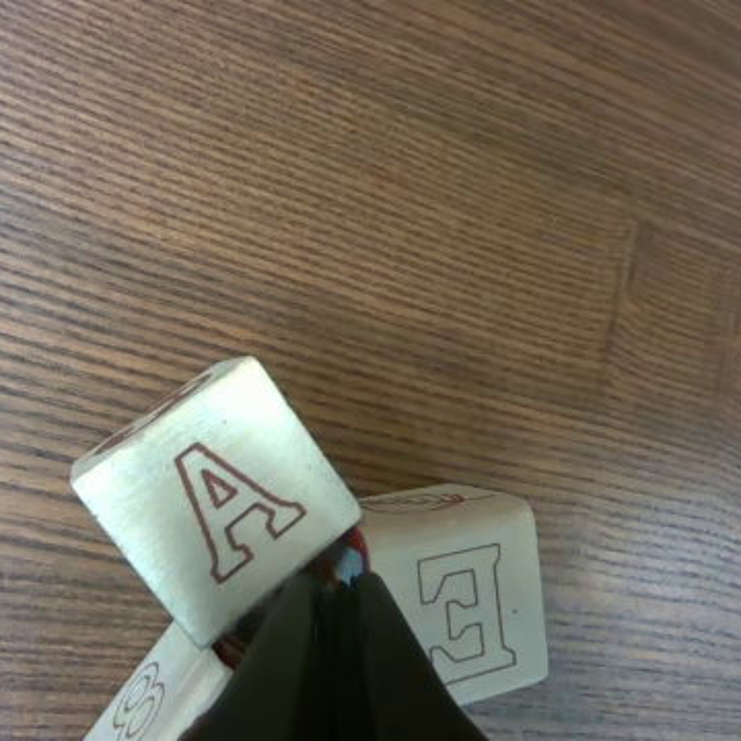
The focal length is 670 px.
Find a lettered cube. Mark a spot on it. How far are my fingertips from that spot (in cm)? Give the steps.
Where the fingertips would meet: at (336, 608), depth ≈ 9.5 cm
Lettered cube: at (210, 490), depth ≈ 9.1 cm
Ahead = object depth - fingertip depth = 9.1 - 9.5 = -0.4 cm
Right of the fingertips ≈ -1.7 cm
Down from the fingertips ≈ -1.8 cm
Total distance = sqrt(ahead^2 + right^2 + down^2) = sqrt((-0.4)^2 + (-1.7)^2 + (-1.8)^2) = 2.5 cm
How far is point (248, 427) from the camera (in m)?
0.093
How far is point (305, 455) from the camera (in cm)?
9.6
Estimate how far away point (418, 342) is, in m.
0.138
